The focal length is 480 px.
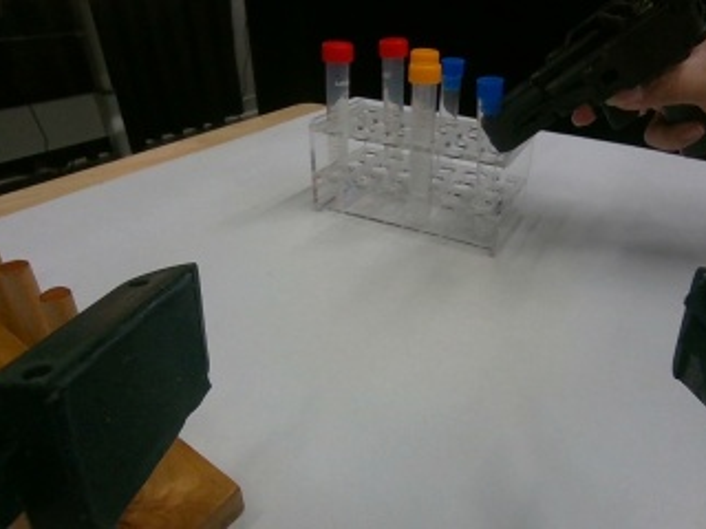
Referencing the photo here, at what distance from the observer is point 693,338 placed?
0.258 ft

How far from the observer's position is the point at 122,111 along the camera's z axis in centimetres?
218.4

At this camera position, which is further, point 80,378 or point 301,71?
point 301,71

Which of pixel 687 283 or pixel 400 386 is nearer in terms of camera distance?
pixel 400 386

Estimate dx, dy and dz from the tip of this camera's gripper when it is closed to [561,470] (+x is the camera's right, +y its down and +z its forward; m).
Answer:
(0.065, 0.078, 0.078)

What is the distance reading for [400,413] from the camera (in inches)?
8.57

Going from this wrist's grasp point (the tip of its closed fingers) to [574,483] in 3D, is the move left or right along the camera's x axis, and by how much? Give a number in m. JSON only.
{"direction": "right", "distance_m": 0.068}

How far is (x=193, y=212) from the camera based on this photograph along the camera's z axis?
397 millimetres

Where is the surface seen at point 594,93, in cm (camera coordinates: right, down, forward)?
(13.7, -9.7, 26.0)

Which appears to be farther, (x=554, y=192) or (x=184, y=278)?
(x=554, y=192)

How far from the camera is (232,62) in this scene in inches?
100.20

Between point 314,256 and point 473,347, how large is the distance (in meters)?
0.133

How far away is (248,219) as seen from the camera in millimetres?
386

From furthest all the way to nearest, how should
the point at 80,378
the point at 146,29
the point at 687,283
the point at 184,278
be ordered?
the point at 146,29 → the point at 687,283 → the point at 184,278 → the point at 80,378

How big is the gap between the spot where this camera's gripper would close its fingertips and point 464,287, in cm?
19.8

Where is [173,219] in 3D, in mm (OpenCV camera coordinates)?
(-140, -35, 387)

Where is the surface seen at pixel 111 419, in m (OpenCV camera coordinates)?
(-0.032, 0.021, 0.066)

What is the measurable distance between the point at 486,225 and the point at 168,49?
7.680ft

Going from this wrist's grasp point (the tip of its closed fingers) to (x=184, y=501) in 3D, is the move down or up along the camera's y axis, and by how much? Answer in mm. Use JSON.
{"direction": "down", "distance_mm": 75}

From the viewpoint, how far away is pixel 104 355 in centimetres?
6.5

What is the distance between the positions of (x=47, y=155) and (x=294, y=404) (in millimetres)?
2177

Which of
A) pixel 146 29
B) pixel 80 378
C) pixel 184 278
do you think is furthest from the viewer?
pixel 146 29

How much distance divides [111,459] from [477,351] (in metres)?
0.211

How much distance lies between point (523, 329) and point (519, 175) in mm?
131

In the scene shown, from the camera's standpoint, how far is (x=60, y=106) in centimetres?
160.4

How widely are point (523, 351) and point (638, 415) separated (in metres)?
0.061

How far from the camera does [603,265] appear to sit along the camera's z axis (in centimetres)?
32.1
